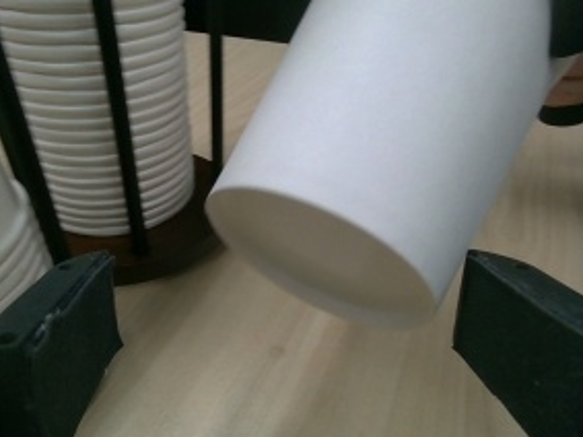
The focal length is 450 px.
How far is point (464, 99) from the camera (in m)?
0.082
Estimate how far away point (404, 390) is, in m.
0.152
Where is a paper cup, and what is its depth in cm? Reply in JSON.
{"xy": [357, 186], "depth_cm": 7.8}
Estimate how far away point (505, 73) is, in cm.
8.6
